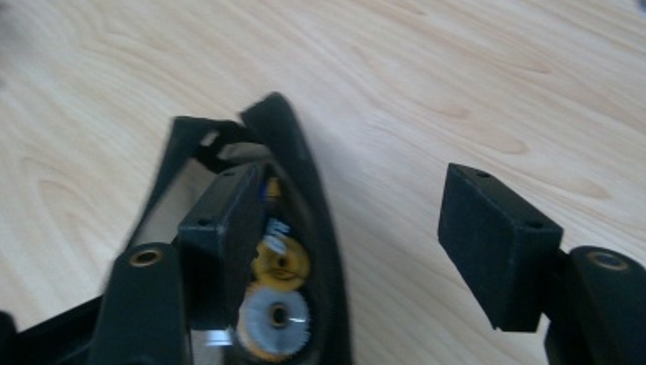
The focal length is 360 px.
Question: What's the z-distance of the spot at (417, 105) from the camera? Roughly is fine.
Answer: Roughly 0.25 m.

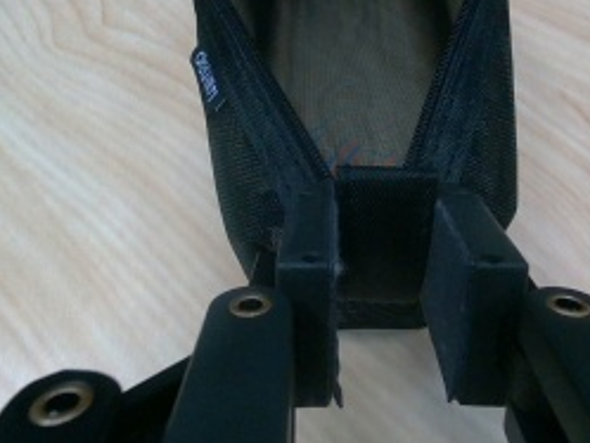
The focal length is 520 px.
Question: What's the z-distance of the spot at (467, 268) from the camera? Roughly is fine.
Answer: Roughly 0.07 m.

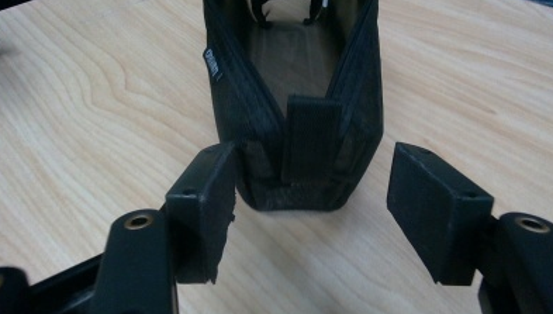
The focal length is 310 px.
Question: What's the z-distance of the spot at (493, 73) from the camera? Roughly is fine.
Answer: Roughly 0.24 m.

